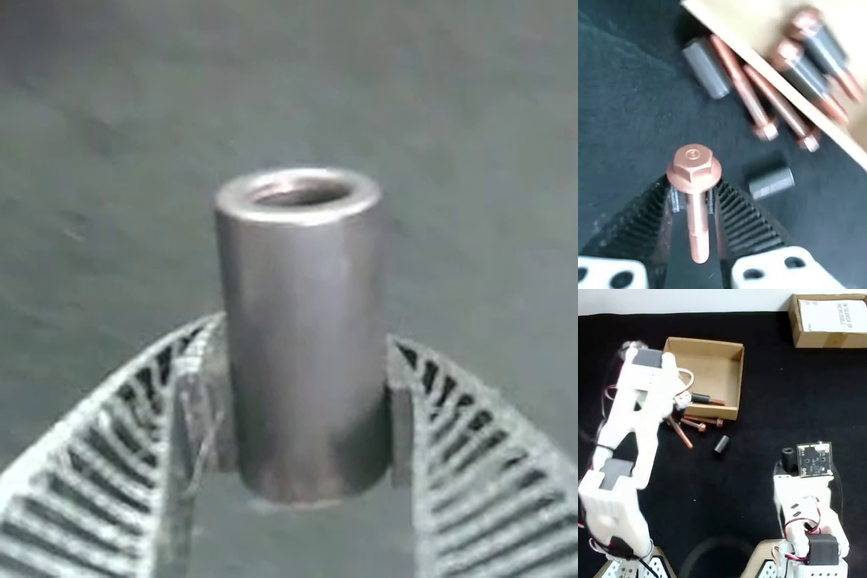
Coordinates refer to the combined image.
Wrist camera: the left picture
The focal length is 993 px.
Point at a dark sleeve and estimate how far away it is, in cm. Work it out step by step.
Pixel: (301, 318)
Endpoints: (297, 169), (308, 504)
Apparent span = √((308 − 297)² + (504 − 169)²) = 335 px
Real span ≈ 3.9 cm
Distance = focal length × real span ÷ apparent span = 993 × 3.9 ÷ 335 = 11.6 cm
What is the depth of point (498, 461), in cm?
10.2
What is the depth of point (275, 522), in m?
0.20
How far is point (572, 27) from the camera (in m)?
0.26
